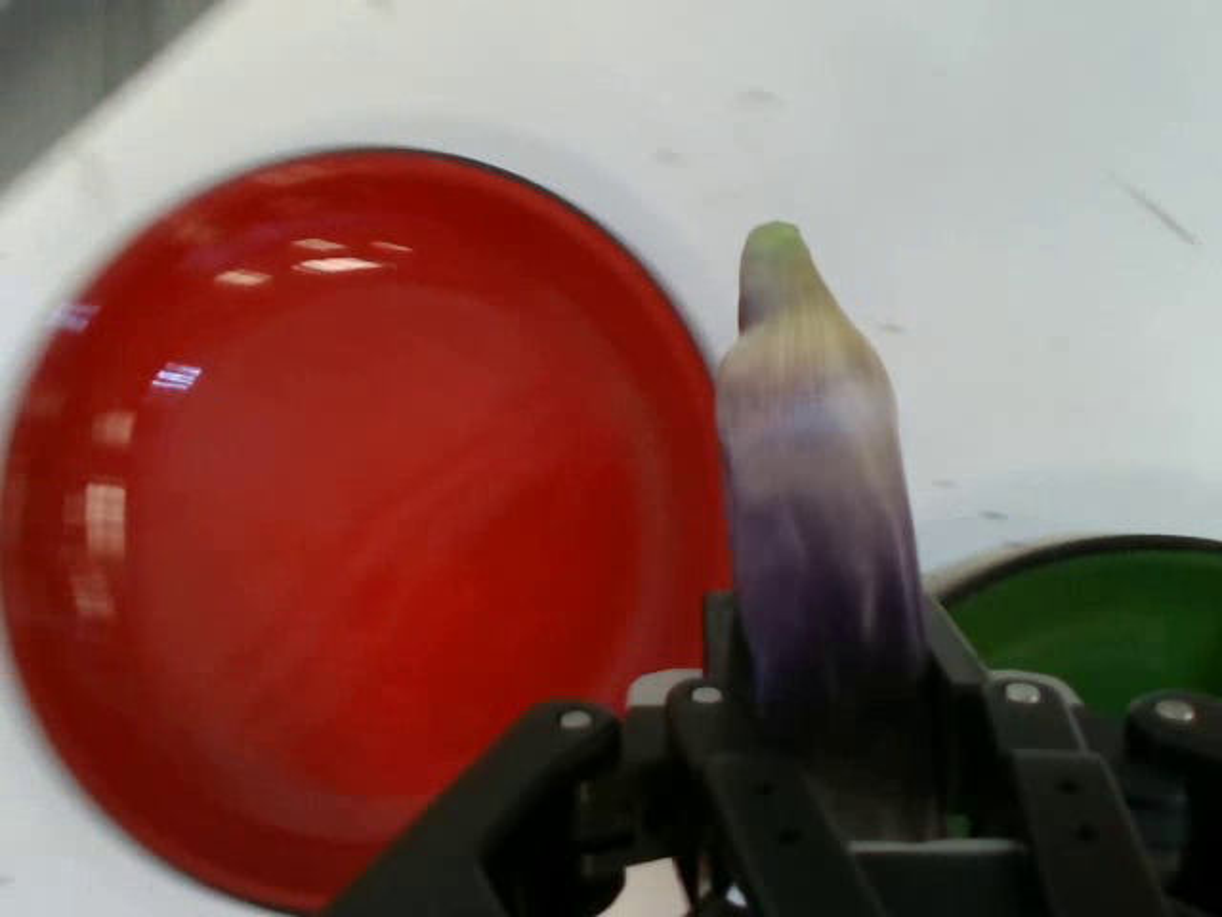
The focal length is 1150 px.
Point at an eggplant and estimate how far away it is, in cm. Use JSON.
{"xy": [818, 512], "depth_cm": 14.8}
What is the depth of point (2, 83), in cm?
70.6
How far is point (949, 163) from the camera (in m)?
0.41
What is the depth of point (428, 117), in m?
0.42
